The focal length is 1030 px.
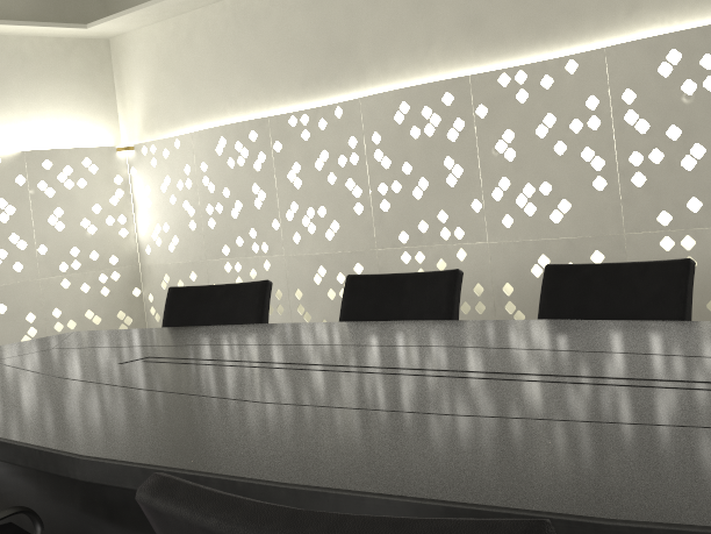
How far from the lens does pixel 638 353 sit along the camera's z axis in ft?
5.99

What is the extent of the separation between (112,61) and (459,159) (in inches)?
101

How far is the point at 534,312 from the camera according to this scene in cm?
387

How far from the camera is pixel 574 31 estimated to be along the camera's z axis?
3.68 meters

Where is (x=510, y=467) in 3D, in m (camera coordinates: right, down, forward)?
(0.18, 0.23, 1.20)

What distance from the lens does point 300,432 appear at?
151 cm

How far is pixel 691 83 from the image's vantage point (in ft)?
11.1

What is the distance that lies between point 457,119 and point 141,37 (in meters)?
2.26

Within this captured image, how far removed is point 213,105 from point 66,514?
3184mm

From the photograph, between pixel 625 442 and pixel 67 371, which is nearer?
pixel 625 442

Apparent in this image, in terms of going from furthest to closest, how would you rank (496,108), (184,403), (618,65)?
(496,108), (618,65), (184,403)

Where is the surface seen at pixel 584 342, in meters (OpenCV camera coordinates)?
(0.45, 0.15, 2.01)

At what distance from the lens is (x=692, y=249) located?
3.42 metres

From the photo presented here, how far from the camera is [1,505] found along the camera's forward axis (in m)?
2.76

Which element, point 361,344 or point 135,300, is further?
point 135,300

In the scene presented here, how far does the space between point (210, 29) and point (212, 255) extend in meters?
1.13

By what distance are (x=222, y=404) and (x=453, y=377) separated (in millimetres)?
406

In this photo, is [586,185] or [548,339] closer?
[548,339]

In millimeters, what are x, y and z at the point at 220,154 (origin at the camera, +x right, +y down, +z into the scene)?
(-680, -567, 5171)

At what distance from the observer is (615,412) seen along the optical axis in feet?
4.61

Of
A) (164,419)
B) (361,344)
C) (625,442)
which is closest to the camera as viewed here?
(625,442)

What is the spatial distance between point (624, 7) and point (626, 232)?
0.78 metres

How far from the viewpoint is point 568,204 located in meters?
3.79
